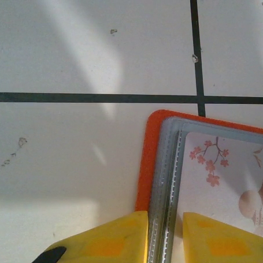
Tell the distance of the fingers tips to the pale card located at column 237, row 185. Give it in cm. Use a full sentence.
The pale card located at column 237, row 185 is located 3.8 centimetres from the end effector's fingertips.
